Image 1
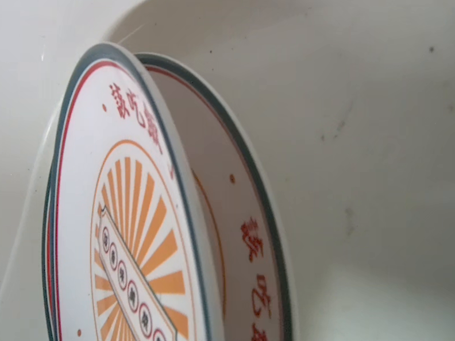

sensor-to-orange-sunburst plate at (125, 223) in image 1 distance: 6 inches
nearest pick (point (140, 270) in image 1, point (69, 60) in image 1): point (140, 270) in image 1
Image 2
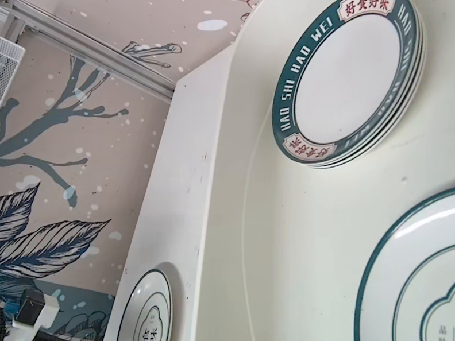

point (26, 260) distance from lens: 30 inches
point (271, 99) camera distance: 19 inches
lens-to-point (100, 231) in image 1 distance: 7 inches
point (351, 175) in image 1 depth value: 5 inches
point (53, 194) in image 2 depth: 31 inches
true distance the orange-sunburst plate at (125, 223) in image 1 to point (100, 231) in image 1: 1 inch
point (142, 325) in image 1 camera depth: 6 inches
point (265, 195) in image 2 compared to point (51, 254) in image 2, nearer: point (265, 195) in image 2
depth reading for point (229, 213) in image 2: 16 inches
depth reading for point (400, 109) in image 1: 4 inches
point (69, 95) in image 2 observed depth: 33 inches
